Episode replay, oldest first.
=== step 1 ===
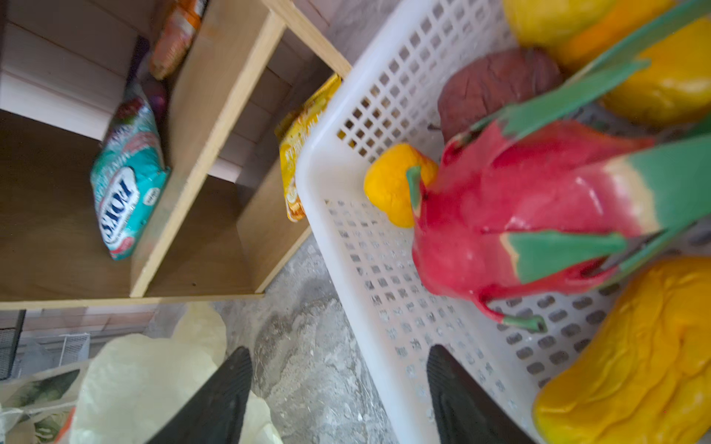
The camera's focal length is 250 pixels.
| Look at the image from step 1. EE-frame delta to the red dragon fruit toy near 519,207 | right: 0.09 metres, then up: 0.04 metres, then forward: 0.04 metres |
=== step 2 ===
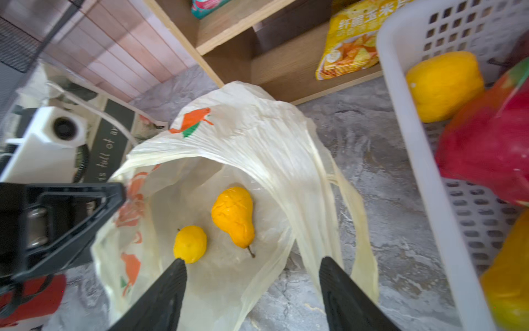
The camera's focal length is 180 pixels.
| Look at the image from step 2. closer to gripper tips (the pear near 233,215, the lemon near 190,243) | the pear |
